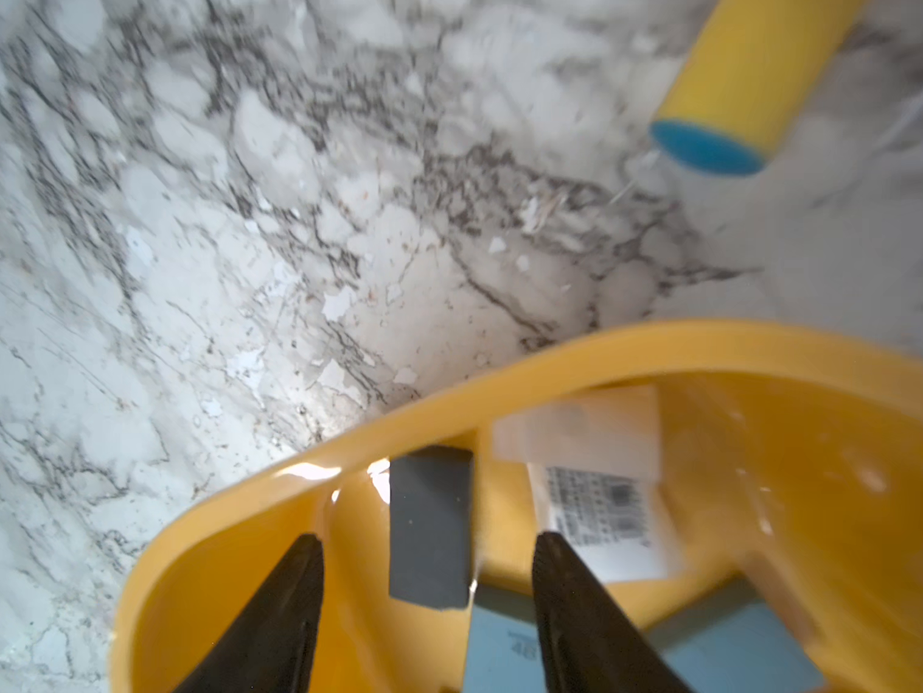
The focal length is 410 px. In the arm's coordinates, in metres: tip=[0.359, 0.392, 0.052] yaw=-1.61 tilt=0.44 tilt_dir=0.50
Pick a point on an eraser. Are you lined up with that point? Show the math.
Eraser: at (429, 522)
Going straight down, the gripper lands at: (440, 503)
Gap right in the image ≈ -0.003 m
Gap up in the image ≈ -0.005 m
Image right, in the arm's axes = (cos(yaw), sin(yaw)) = (cos(-1.61), sin(-1.61)) = (-0.039, -0.999)
Image up, in the arm's axes = (-sin(yaw), cos(yaw)) = (0.999, -0.039)
Move = gap right × image right + gap up × image up = -0.003 × (-0.039, -0.999) + (-0.005) × (0.999, -0.039) = (-0.005, 0.003) m
Goal = tip + move = (0.359, 0.392) + (-0.005, 0.003) = (0.354, 0.395) m
Length of the move = √((-0.005)² + 0.003²) = 0.006 m
Lined up (within 0.02 m)? 0.006 < 0.02, so yes
